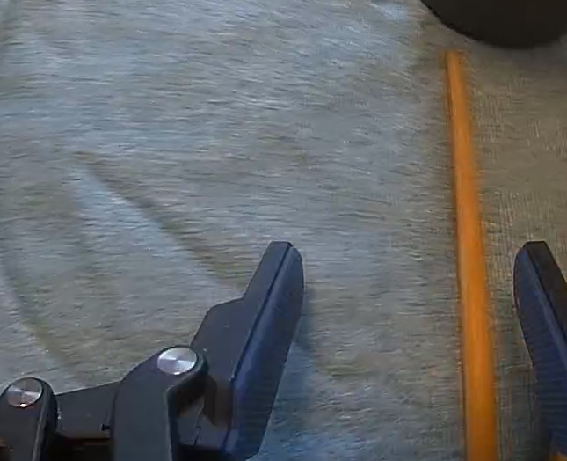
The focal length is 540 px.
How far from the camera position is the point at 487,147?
16.0cm

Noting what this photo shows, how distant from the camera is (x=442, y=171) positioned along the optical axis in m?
0.158

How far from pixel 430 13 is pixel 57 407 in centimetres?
17.0

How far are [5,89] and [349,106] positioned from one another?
124mm

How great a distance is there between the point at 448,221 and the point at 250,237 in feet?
0.188

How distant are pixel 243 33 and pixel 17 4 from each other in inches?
3.90

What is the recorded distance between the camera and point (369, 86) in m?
0.168

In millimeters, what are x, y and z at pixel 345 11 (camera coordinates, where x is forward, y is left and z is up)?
(178, -20, 76)

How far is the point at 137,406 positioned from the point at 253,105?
0.368 ft

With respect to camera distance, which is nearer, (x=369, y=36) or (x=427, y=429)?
(x=427, y=429)

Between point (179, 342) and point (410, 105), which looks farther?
point (410, 105)

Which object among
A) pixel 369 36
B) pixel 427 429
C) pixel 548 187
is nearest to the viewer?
pixel 427 429

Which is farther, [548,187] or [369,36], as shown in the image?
[369,36]

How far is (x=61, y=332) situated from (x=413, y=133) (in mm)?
123

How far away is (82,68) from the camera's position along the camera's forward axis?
0.175m

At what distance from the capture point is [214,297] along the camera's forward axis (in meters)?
0.149

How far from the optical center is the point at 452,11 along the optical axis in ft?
0.552

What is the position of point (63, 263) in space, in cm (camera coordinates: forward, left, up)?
(15.3, 6.6, -1.2)

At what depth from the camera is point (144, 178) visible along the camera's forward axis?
161 mm

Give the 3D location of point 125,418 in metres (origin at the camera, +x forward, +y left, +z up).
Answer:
(0.075, 0.024, -0.028)

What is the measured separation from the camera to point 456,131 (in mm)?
159

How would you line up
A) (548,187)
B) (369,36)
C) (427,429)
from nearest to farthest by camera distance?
1. (427,429)
2. (548,187)
3. (369,36)

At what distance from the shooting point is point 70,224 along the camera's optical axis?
157mm
